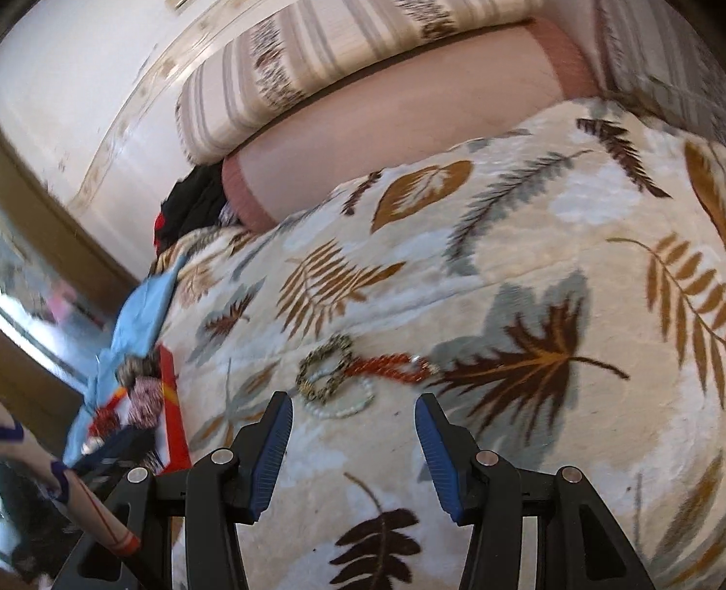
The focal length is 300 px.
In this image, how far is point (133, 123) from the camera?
2.186 feet

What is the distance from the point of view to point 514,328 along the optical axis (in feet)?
0.63

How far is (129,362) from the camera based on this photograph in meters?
0.33

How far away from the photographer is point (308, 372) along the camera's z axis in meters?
0.26

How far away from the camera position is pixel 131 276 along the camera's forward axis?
1.09 m

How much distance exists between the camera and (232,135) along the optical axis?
0.47m

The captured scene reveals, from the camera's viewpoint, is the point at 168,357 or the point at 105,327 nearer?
the point at 168,357

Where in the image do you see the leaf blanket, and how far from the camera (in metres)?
(529, 258), 0.219 metres

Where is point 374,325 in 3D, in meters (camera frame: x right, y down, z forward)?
(0.010, 0.027, 0.257)

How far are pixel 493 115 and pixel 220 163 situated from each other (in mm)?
640

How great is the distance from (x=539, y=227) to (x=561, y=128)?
238 mm

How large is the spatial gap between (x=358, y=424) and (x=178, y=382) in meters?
0.31

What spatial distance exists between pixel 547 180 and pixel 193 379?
49.5cm

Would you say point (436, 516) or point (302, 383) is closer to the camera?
point (436, 516)

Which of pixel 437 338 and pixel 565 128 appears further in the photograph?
pixel 565 128

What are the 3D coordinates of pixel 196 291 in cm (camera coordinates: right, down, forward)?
(-34.3, -1.3, 55.0)

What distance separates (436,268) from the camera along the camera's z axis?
265 millimetres

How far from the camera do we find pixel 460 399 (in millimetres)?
179
